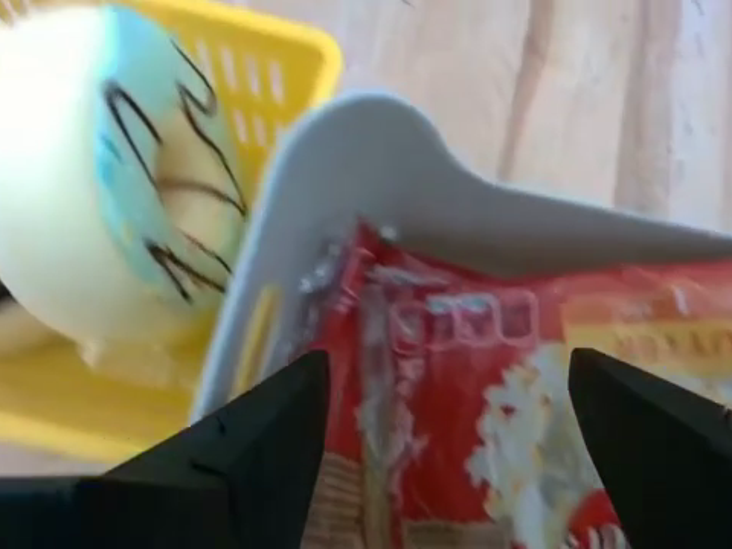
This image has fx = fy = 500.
shallower of the packet at x=490, y=380 and the spot at pixel x=64, y=258:
the spot at pixel x=64, y=258
camera range to the spot at pixel x=80, y=173:
9.7 centimetres
distance from camera to the spot at pixel x=388, y=453:
12.5 centimetres
